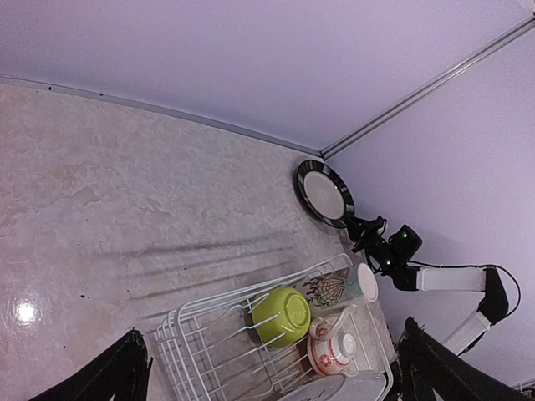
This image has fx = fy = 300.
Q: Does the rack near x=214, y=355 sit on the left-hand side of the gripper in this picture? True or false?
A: True
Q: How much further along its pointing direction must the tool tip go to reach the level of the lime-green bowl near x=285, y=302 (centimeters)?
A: 27.2 centimeters
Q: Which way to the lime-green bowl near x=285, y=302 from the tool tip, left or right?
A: Right
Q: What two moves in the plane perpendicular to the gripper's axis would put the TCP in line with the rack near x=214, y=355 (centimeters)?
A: 8.0 centimeters left; 29.3 centimeters down
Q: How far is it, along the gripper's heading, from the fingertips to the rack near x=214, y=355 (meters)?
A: 0.192 meters
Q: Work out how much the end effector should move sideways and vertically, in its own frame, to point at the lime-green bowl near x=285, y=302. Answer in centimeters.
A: 2.8 centimeters right; 25.6 centimeters down
